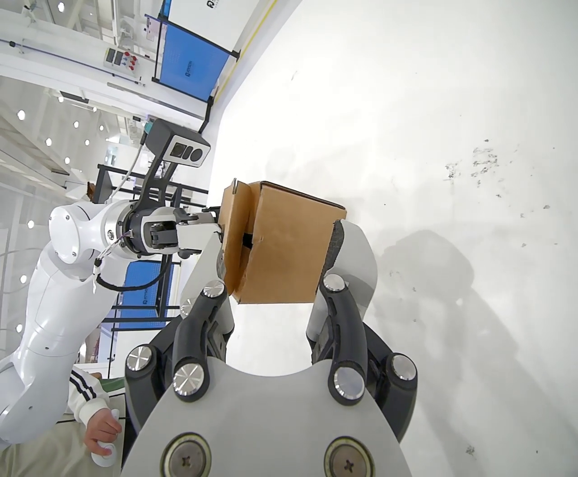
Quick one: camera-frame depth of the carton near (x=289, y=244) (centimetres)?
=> Approximately 14.6 cm.
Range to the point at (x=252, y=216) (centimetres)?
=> Looks like 14.6 cm.
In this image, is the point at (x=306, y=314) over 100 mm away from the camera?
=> yep
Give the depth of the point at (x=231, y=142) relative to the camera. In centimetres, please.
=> It's 48.8 cm away.
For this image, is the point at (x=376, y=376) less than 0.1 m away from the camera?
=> yep
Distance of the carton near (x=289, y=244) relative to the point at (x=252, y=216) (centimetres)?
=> Around 3.1 cm, point to point.
